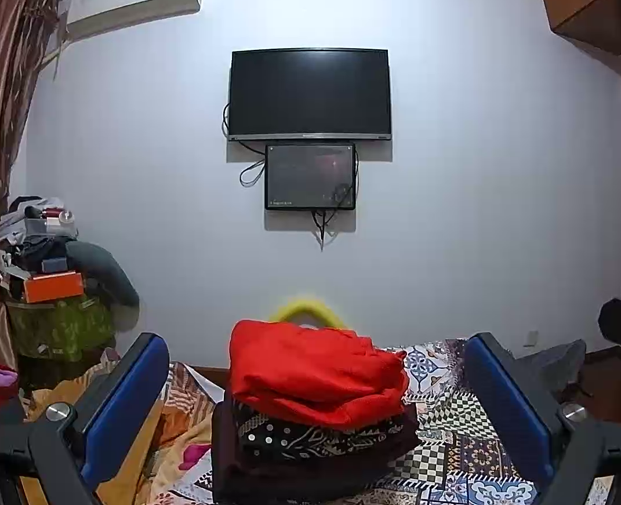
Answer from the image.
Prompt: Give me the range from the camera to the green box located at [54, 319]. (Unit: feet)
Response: 4.0 ft.

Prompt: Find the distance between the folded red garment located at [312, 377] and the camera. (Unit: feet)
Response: 1.3 ft.

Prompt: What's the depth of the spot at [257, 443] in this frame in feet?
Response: 1.3 ft.

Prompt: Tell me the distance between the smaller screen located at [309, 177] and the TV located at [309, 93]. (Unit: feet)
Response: 1.2 ft.

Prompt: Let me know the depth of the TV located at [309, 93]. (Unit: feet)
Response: 4.8 ft.

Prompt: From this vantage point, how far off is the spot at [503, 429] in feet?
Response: 0.3 ft.

